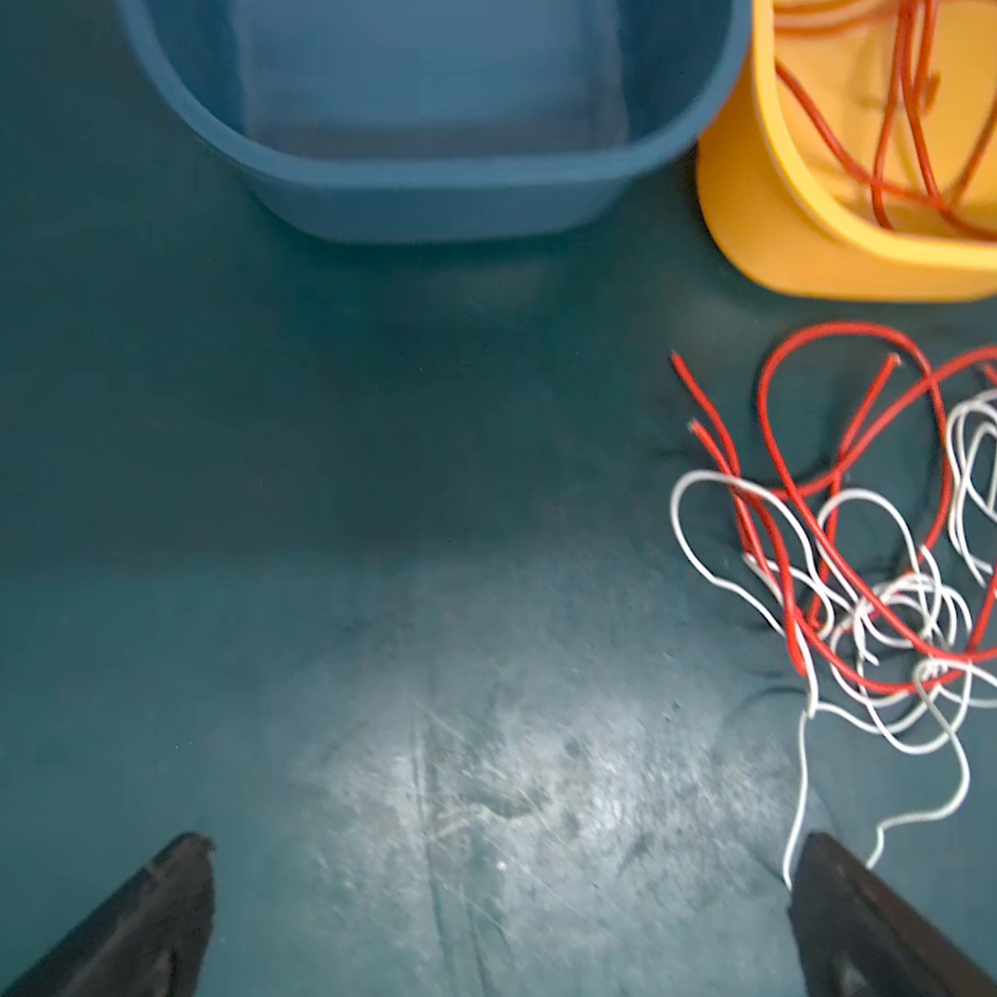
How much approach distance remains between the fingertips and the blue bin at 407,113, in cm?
19.5cm forward.
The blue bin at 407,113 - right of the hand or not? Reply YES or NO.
NO
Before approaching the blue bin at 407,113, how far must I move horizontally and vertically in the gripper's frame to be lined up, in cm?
3.3cm left; 11.1cm up.
